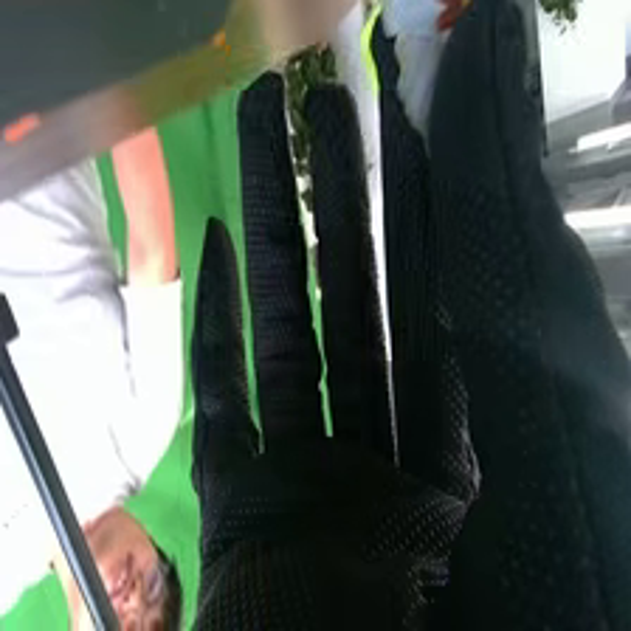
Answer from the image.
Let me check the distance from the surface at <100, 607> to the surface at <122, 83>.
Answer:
I'd say 369 millimeters.
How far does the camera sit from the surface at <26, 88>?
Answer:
176 millimeters, roughly.
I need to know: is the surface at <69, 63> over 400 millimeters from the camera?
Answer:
No
